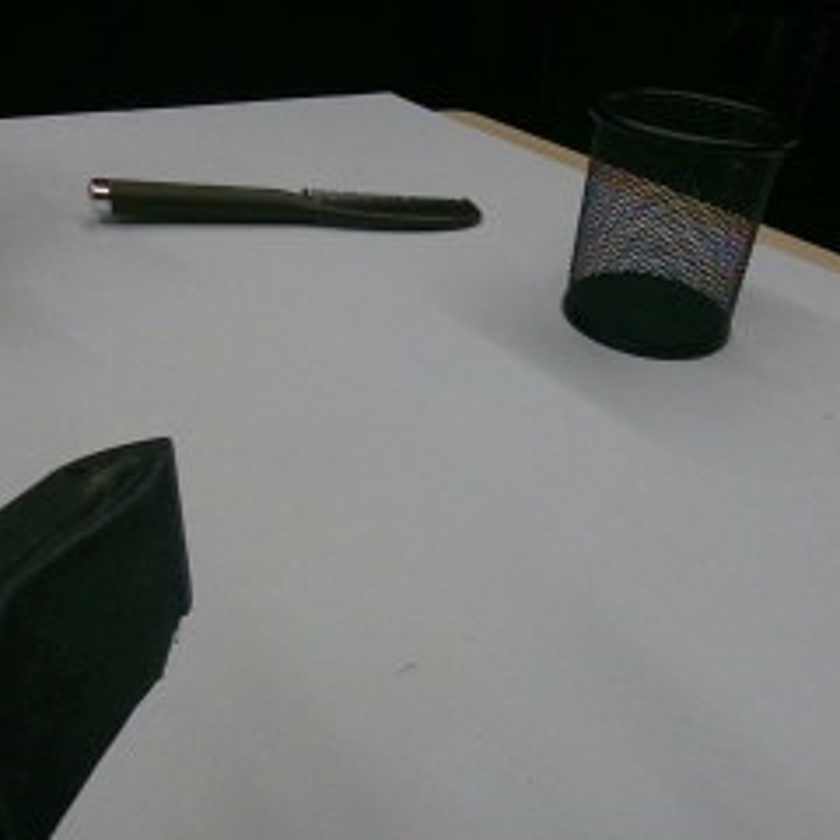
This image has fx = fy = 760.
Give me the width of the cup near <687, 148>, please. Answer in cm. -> around 7.5 centimeters
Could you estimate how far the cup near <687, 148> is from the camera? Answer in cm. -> around 29.5 centimeters
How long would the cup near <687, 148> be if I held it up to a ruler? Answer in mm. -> around 121 millimeters
